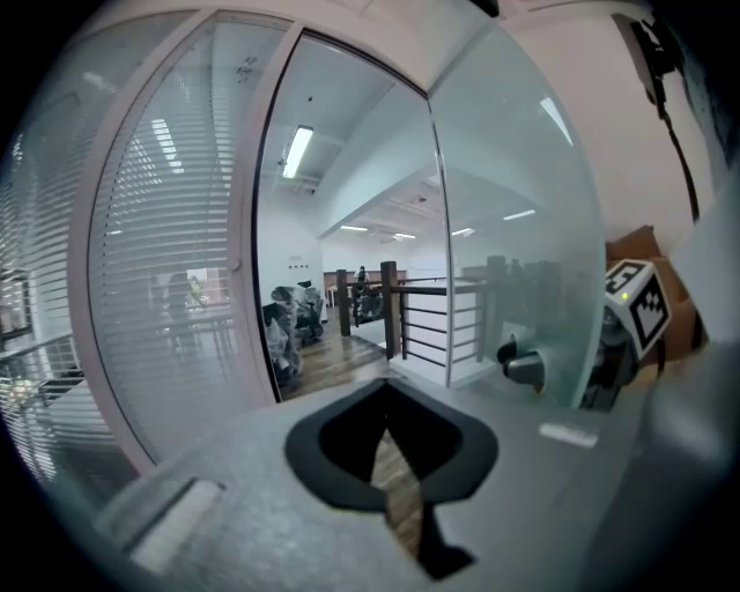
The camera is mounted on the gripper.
Guess how far pixel (232, 226) is from the lens.
0.30 m
From where this photo was taken, how far away is pixel (461, 224)?
0.83 m
How far from pixel (338, 339) is pixel (268, 249)?
2.22 m
Checking: how far is pixel (268, 249) from my camera right now?
3.07 m
How far away from the viewer does pixel (230, 246) sit?
0.30 m
How far does pixel (453, 288) lie from the point of view of this shot?
0.84 m
Tell me the distance from the camera to pixel (338, 339).
2.87 m
